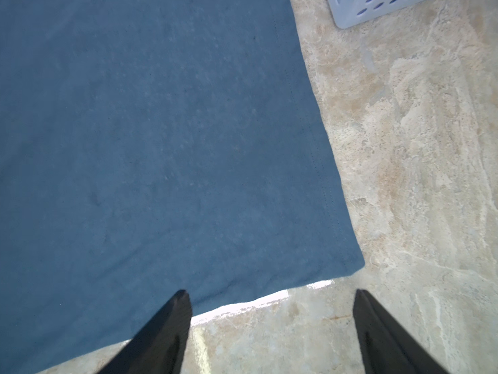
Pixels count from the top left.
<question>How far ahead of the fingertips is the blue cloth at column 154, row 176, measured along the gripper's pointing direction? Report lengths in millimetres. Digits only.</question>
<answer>114</answer>
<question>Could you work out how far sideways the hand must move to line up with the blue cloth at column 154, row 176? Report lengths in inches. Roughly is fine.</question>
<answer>4 to the left</answer>
